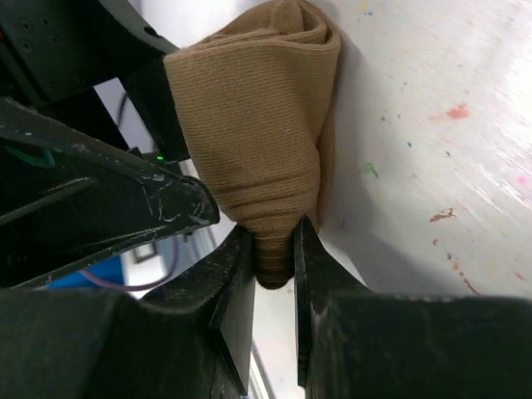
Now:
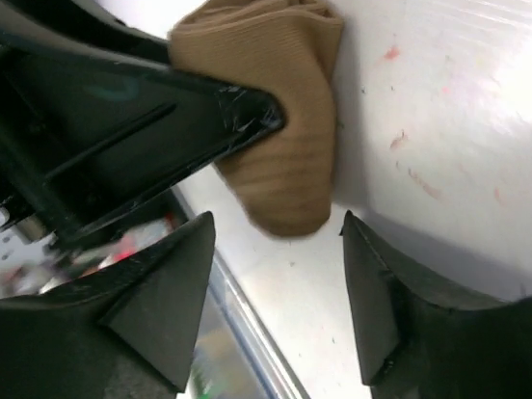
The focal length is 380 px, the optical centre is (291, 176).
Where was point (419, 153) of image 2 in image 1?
[467, 240]
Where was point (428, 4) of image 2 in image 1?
[525, 68]
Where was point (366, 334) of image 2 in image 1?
on the gripper
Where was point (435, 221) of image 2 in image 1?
hidden
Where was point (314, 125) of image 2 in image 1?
moved
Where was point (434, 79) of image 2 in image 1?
[510, 162]
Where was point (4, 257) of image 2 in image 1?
out of view
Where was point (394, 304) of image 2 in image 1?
on the gripper
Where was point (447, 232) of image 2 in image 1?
hidden
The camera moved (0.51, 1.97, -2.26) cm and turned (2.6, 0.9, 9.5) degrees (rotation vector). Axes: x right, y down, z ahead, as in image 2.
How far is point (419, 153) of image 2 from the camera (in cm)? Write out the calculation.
Same point in image 1: (467, 240)
Lens distortion: small
With the camera's turn undone = (467, 240) rotated by (-2.6, -0.9, -9.5) degrees = (471, 228)
Shift in y = 228 - 153 = 75 px
Pixels from centre = 228 - 176 = 52 px
Depth = (focal length × move down - pixels from centre × move ahead) / shift = (380 × 1.97 - 52 × (-2.26)) / 75 = (748.6 - (-117.52)) / 75 = 866.12 / 75 = 11.5 cm
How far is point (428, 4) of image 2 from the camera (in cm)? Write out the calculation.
Same point in image 1: (525, 68)
Lens distortion: small
With the camera's turn undone = (525, 68) rotated by (-2.6, -0.9, -9.5) degrees = (495, 52)
Shift in x = 495 - 428 = 67 px
Pixels from centre = 495 - 291 = 204 px
Depth = (focal length × move right - pixels from centre × move ahead) / shift = (380 × 0.51 - 204 × (-2.26)) / 67 = (193.8 - (-461.04)) / 67 = 654.84 / 67 = 9.8 cm
